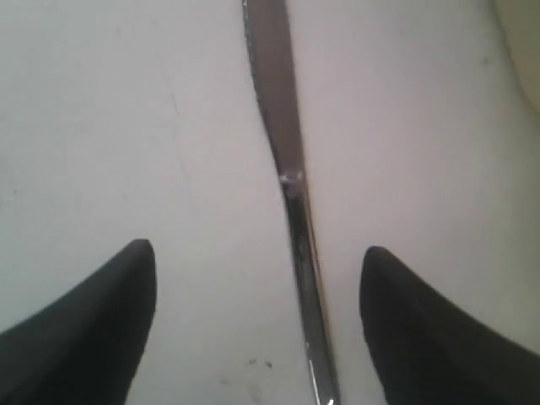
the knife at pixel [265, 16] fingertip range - 4.7 in
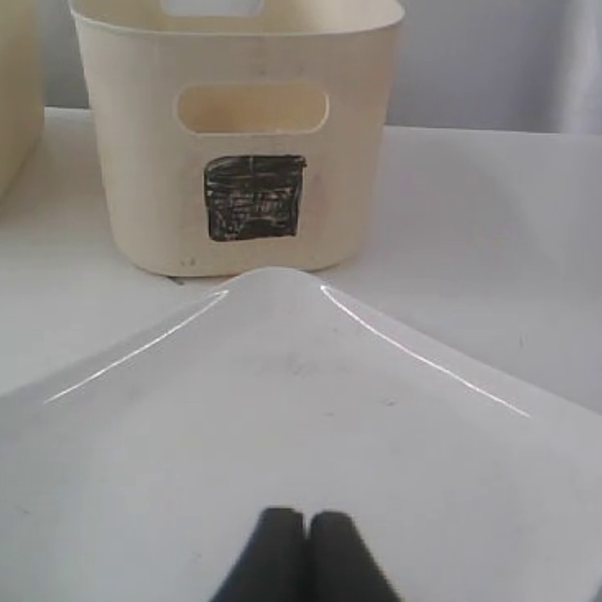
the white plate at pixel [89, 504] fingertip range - 9.7 in
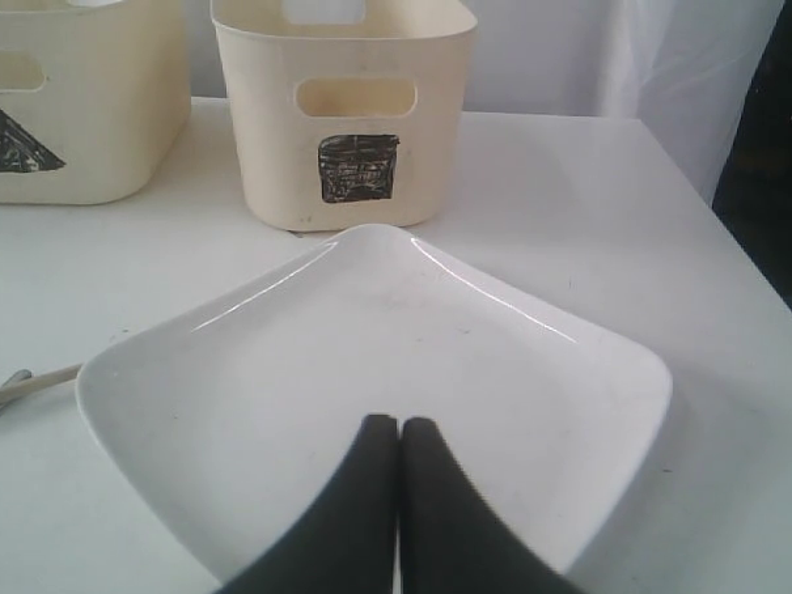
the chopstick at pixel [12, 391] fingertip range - 12.1 in
